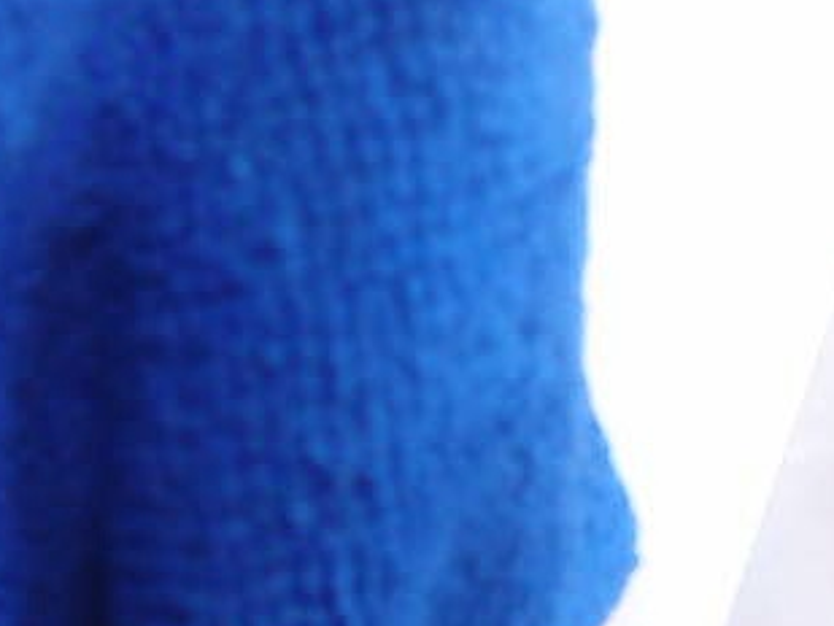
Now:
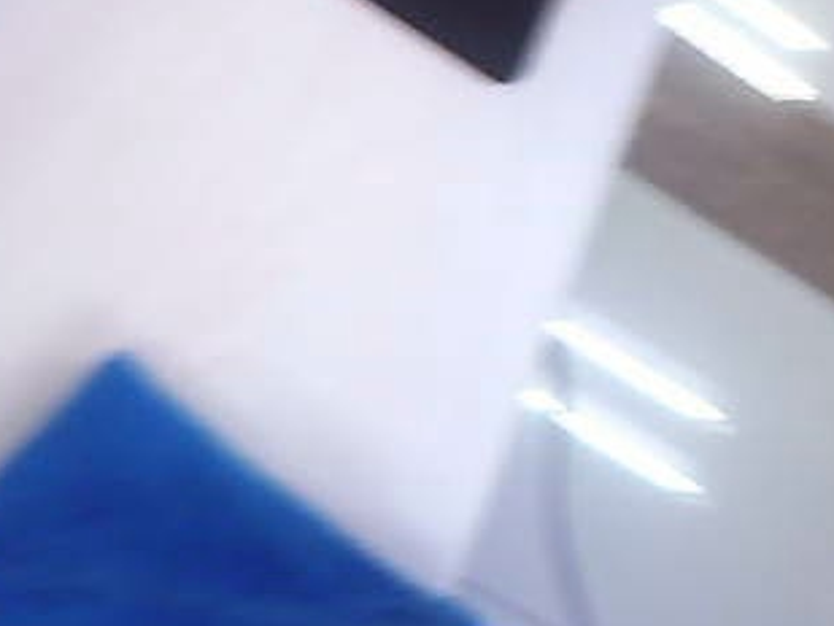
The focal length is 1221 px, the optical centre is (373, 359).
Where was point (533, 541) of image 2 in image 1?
hidden
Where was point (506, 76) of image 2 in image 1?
out of view
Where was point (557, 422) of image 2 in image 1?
hidden
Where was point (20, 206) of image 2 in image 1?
out of view
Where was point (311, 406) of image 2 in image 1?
hidden
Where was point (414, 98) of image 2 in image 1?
out of view
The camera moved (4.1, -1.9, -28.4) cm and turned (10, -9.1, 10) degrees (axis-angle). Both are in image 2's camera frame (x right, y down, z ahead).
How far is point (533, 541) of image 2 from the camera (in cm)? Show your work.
Same point in image 1: hidden, so can't triangulate
Depth ~ 135.6 cm
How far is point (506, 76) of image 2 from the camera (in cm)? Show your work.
Same point in image 1: out of view, so can't triangulate
Depth ~ 50.1 cm
